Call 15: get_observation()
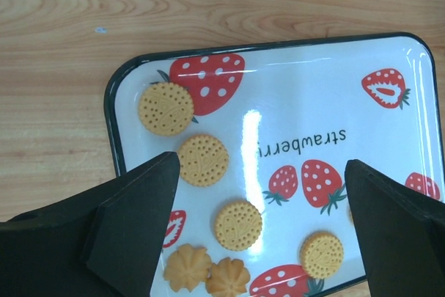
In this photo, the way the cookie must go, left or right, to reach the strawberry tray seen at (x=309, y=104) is right.
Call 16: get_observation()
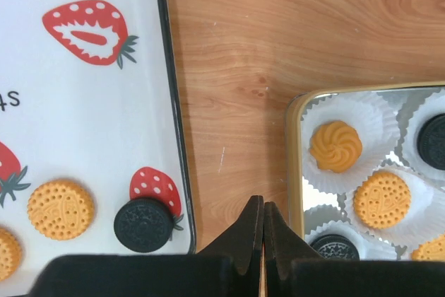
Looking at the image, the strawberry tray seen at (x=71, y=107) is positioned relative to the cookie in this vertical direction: up.
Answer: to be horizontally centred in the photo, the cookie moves right.
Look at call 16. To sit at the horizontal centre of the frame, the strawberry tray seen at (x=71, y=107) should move right.
